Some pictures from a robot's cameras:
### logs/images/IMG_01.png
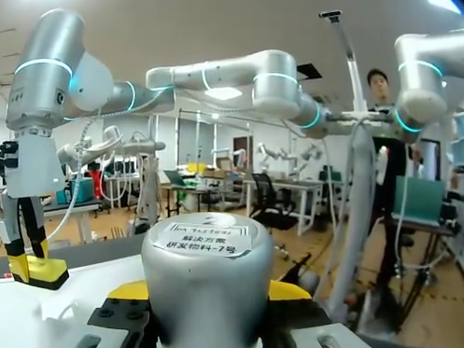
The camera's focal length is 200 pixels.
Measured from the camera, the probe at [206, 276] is 0.05 m away.
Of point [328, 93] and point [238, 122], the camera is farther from point [238, 122].
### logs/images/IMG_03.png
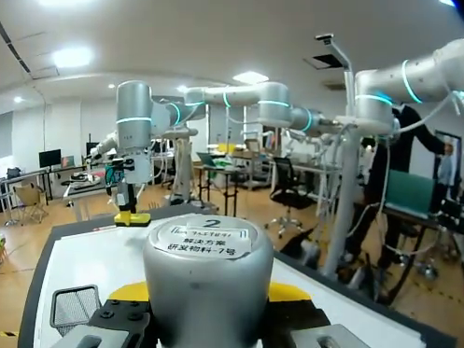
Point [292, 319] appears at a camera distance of 0.06 m.
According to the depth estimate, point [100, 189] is 1.29 m from the camera.
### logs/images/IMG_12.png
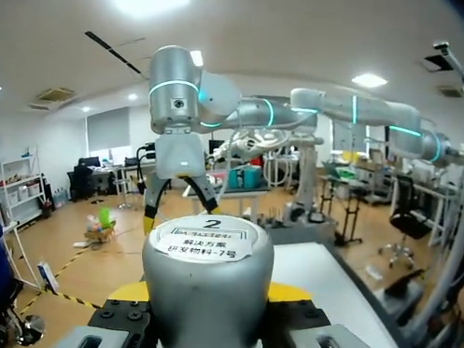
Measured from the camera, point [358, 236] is 2.20 m away.
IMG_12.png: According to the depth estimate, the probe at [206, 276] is 0.05 m from the camera.
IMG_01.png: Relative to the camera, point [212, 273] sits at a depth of 0.05 m.
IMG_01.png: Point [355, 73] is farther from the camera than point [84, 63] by 0.48 m.
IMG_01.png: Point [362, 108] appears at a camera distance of 0.70 m.
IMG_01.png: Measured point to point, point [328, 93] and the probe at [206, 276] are 4.43 m apart.
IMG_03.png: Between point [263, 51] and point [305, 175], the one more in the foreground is point [263, 51].
